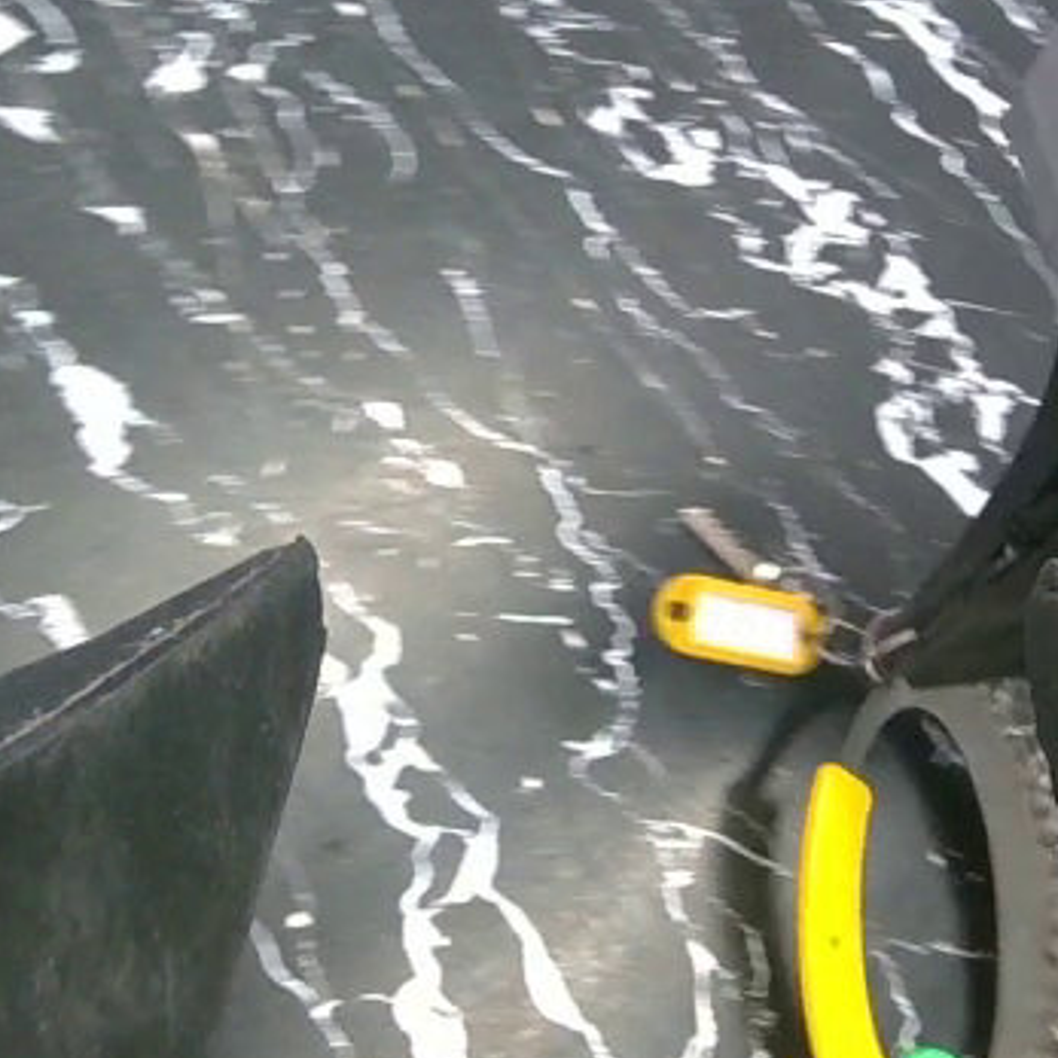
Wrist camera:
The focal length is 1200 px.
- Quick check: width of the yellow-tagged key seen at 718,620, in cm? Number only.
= 2.3
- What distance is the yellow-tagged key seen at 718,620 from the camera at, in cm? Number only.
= 32.5
